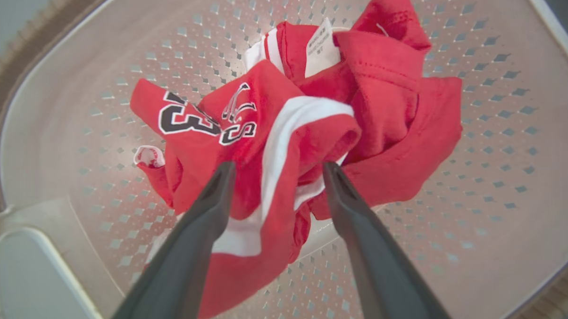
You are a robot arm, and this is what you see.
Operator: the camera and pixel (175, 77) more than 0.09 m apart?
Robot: Yes
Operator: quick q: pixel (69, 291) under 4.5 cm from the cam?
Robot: No
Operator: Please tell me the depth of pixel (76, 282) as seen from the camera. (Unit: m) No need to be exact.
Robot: 0.12 m
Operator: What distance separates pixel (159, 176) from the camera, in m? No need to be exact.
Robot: 0.18 m
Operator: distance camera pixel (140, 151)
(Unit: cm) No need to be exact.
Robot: 19 cm
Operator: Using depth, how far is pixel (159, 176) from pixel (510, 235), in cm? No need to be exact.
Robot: 23 cm
